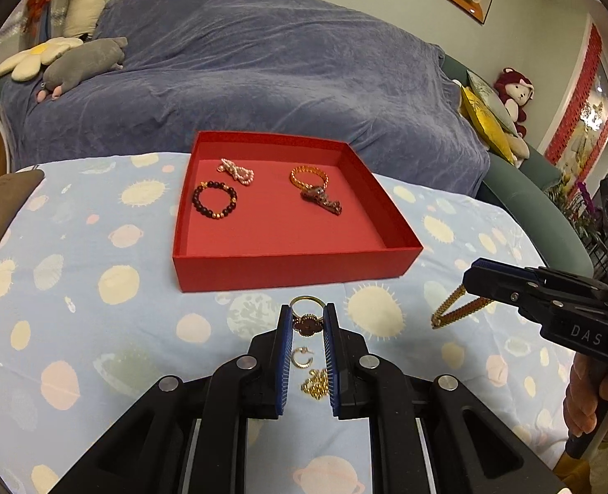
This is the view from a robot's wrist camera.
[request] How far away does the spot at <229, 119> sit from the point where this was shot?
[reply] about 69.4 cm
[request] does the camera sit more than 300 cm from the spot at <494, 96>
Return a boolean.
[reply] false
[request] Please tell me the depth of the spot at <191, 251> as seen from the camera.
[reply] about 24.0 cm
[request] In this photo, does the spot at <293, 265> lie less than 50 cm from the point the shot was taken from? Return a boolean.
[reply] true
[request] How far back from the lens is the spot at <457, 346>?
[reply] about 23.4 cm
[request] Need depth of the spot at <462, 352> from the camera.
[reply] about 23.0 cm
